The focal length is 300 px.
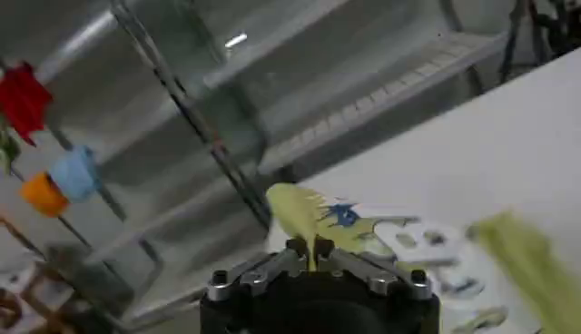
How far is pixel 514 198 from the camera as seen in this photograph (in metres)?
0.320

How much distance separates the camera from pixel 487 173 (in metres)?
0.373

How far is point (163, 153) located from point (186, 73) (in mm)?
471

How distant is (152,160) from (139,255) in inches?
24.18

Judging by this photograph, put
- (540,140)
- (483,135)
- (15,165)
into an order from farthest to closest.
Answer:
(15,165) > (483,135) > (540,140)

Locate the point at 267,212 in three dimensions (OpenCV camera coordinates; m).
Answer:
(-0.086, 0.150, 1.075)

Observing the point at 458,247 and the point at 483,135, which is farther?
the point at 483,135

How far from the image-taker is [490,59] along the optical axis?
1260mm

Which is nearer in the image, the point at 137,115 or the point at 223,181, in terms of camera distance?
the point at 223,181

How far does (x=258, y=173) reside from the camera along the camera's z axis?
3.662 ft

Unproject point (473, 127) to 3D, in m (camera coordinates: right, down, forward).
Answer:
(0.287, -0.068, 0.470)

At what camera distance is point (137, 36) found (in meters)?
0.826

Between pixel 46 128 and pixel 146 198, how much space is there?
0.595 meters

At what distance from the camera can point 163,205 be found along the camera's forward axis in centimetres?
138.5

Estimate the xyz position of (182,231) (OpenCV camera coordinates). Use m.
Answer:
(-0.597, 0.336, 1.644)

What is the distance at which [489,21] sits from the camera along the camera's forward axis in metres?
1.193

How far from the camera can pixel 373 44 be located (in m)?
1.245

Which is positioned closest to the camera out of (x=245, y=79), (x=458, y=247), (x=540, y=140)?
(x=458, y=247)

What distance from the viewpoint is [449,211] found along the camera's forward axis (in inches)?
14.01

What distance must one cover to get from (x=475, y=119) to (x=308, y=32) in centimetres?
92.8

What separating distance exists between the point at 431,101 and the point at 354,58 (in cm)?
38.5

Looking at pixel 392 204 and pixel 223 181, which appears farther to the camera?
pixel 223 181

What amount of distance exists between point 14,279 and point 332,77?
197.9 cm
